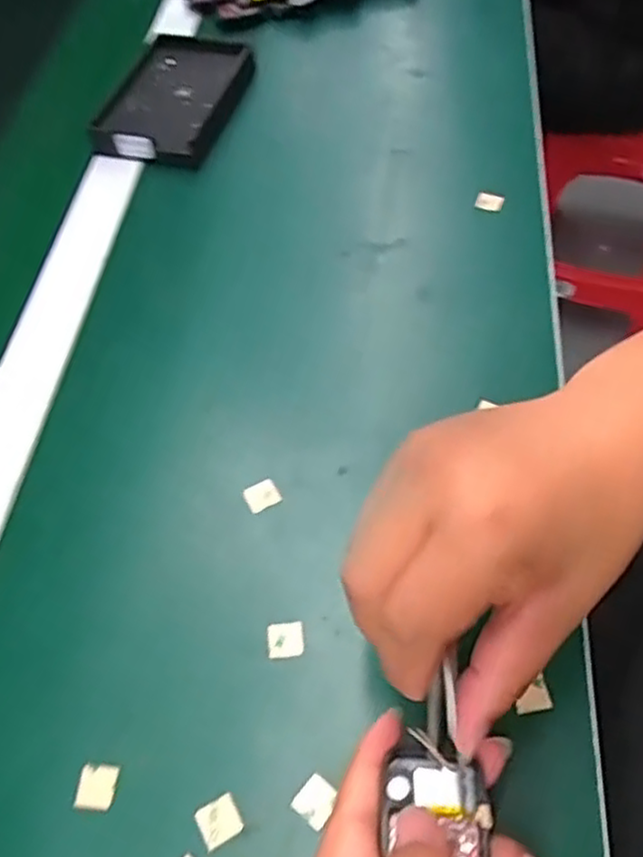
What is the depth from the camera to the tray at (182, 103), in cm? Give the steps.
Edges: (93, 151), (252, 51)
Physical size across the view ≈ 14.9 cm
Size in the image = sqrt((252 - 93)^2 + (151 - 51)^2) = 188 px
Focal length ≈ 680 px
Depth = focal length * physical size / size in the image = 680 * 14.9 / 188 = 53.9 cm
